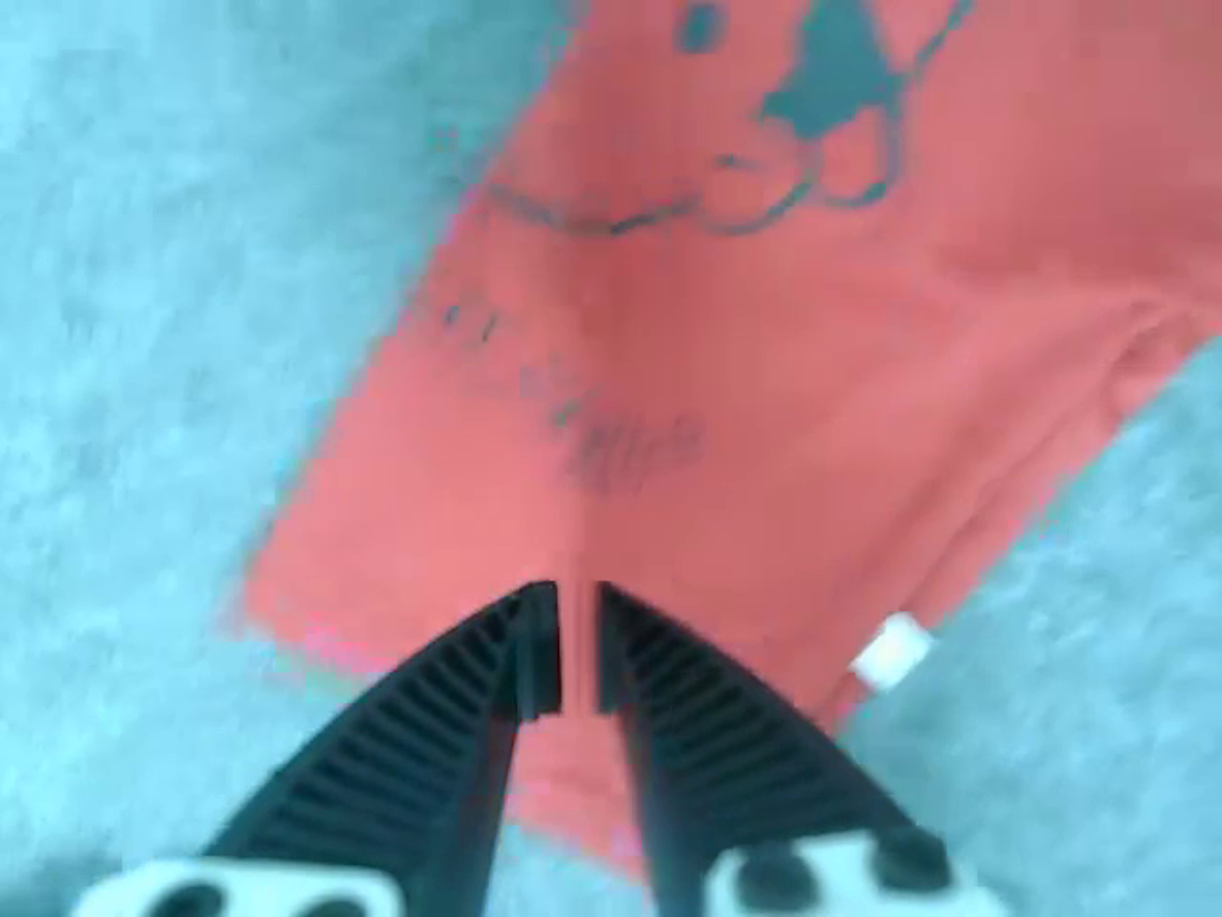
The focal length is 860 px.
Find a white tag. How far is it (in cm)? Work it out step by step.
Pixel: (902, 640)
Edges: (865, 683), (917, 625)
Span in the image = √((917 - 865)² + (683 - 625)²) = 78 px
Actual span ≈ 1.8 cm
Distance from the camera = focal length · actual span / span in the image = 860 · 1.8 / 78 = 19.8 cm
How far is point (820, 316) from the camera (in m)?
0.181
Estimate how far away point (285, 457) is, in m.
0.198
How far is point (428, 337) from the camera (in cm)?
18.8
